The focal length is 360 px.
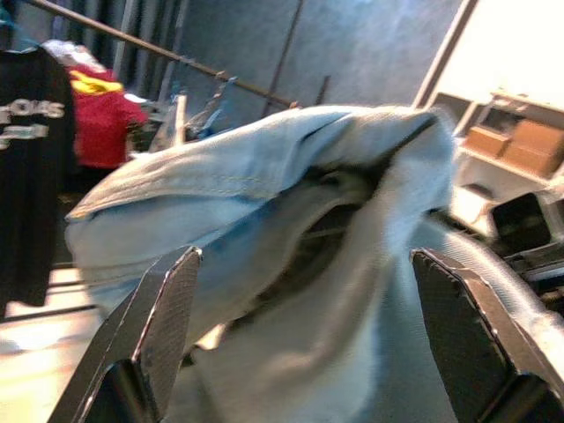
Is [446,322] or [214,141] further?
[214,141]

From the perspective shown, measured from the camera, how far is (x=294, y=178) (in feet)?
0.47

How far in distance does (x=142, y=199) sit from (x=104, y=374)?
92mm

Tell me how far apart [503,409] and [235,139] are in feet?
0.38

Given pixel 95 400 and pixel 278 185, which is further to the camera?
pixel 278 185

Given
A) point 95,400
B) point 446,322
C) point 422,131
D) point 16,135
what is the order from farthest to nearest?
point 16,135 → point 422,131 → point 446,322 → point 95,400

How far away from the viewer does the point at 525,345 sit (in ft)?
0.23

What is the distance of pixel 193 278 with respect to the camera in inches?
4.00

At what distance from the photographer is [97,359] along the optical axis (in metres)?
0.07

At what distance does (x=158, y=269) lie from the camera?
0.294ft

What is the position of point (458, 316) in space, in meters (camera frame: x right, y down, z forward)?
(0.041, 0.025, 0.083)

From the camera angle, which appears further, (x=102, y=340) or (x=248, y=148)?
(x=248, y=148)

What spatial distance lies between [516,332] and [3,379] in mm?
1141

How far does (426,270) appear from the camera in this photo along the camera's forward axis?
0.327 feet

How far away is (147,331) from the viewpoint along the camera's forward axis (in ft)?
0.24

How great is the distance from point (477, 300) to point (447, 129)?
0.07 meters

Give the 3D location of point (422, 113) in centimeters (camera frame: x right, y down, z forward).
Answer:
(4.9, -3.4, 12.7)

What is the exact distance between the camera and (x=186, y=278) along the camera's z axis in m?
0.09

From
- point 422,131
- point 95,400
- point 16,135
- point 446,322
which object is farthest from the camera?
point 16,135

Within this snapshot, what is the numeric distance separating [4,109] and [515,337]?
2.888 feet

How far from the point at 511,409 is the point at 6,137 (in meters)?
0.89

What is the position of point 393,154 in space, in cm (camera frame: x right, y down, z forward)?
(4.1, -2.0, 13.4)

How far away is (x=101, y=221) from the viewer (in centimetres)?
15.7
